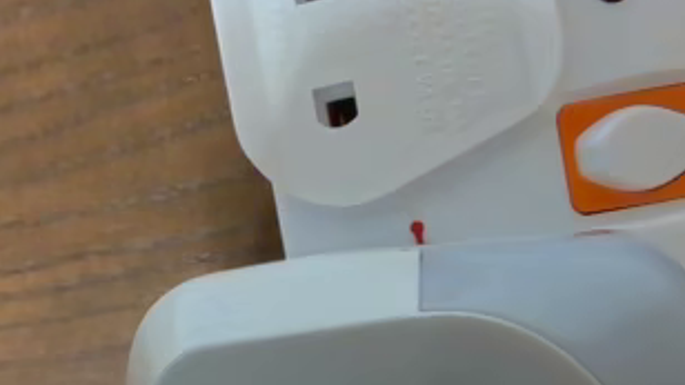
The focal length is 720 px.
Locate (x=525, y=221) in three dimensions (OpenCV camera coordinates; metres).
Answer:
(0.025, 0.004, 0.101)

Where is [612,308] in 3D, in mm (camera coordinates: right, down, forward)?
(27, 12, 73)

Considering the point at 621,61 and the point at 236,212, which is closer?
the point at 621,61

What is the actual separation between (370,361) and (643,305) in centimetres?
2.8

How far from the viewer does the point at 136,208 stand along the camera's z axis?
143 mm

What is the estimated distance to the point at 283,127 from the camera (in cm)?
10.4

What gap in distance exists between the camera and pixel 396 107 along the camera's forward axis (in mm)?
101

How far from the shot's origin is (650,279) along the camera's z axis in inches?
2.94

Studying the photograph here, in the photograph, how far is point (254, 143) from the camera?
105mm

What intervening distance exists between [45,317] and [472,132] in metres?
0.100

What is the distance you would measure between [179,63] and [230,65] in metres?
0.039

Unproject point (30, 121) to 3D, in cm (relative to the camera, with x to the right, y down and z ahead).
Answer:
(-6.5, -1.5, 14.9)

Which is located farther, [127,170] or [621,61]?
[127,170]

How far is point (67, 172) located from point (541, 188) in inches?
3.77

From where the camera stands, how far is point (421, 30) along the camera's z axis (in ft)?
0.329

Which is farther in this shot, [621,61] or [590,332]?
[621,61]

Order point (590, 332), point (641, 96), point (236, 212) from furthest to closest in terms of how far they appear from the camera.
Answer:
point (236, 212) → point (641, 96) → point (590, 332)

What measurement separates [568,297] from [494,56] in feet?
0.126

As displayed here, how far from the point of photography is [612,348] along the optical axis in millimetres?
71

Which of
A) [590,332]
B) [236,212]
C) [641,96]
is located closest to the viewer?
[590,332]

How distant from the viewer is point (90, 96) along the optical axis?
0.146 metres

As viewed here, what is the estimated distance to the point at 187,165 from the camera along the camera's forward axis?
0.141 meters
